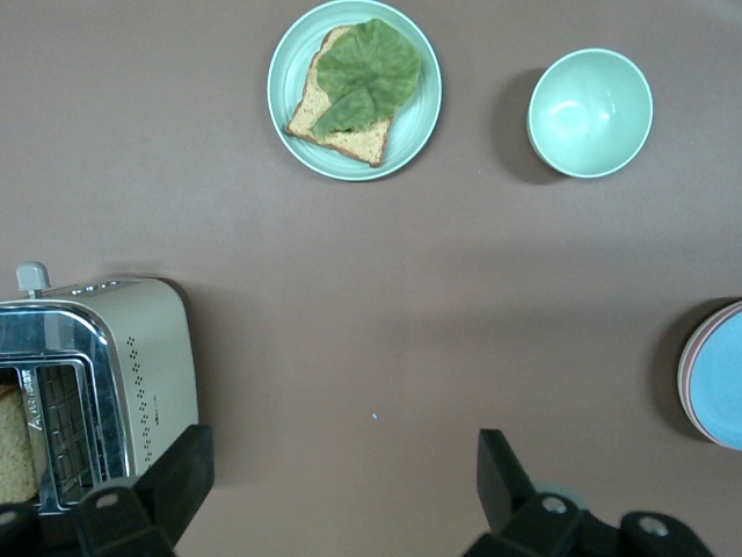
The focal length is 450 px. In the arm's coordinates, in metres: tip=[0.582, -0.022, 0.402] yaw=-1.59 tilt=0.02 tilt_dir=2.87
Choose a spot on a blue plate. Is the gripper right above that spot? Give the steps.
Blue plate: at (415, 121)
Spot straight below the gripper: (368, 300)
Gap right in the picture ≈ 0.061 m
Gap up in the picture ≈ 0.213 m
Picture right, in the arm's axes = (cos(yaw), sin(yaw)) = (cos(-1.59), sin(-1.59)) = (-0.019, -1.000)
Picture up, in the arm's axes = (-sin(yaw), cos(yaw)) = (1.000, -0.019)
Move = gap right × picture right + gap up × picture up = 0.061 × (-0.019, -1.000) + 0.213 × (1.000, -0.019) = (0.212, -0.065) m
New position = tip + move = (0.582, -0.022) + (0.212, -0.065) = (0.794, -0.087) m
Distance to move = √(0.212² + (-0.065)²) = 0.222 m
Lined up (within 0.02 m)? 0.222 ≥ 0.02, so no
